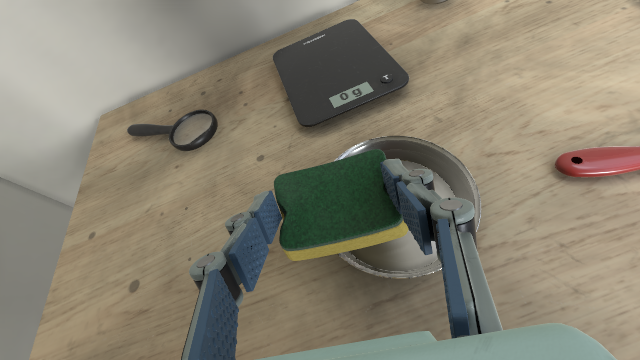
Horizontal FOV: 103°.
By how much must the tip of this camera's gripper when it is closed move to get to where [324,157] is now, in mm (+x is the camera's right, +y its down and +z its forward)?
(0, -45, 175)

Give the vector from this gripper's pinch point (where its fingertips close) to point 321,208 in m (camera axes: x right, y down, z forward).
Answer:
(-0.005, 0.006, 0.018)

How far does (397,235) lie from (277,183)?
99mm

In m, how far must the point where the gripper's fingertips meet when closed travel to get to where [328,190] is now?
0.026

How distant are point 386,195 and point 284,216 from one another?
0.077m

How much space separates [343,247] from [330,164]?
65mm

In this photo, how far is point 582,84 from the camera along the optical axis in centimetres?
30.5

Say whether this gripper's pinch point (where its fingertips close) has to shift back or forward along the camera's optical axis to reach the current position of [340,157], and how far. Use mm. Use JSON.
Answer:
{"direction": "forward", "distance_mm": 117}

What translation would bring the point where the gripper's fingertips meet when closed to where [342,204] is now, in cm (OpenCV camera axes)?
(1.0, 0.3, 1.6)

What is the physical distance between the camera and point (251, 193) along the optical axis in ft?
1.127

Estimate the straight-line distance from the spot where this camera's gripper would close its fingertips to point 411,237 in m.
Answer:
0.123

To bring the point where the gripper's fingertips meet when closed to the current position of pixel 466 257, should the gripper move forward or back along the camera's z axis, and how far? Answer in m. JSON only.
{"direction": "back", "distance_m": 0.085}

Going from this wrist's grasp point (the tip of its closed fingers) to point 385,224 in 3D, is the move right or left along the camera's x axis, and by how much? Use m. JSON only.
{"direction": "right", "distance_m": 0.037}

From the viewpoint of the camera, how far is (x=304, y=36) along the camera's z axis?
1.701 feet

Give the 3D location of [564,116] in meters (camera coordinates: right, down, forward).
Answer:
(0.275, -0.071, 0.290)

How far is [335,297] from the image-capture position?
0.251 metres

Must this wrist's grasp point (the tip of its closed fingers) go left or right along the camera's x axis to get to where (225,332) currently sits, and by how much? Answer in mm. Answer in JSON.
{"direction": "left", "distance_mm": 40}

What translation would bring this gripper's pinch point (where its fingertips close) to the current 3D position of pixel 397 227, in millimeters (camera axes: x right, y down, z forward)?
(46, 17, 3)

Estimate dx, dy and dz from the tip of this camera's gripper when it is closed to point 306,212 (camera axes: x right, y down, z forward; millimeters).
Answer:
(-16, 9, 18)

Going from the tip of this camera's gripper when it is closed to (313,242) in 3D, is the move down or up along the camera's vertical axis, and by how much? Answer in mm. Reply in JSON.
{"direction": "down", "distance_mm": 28}
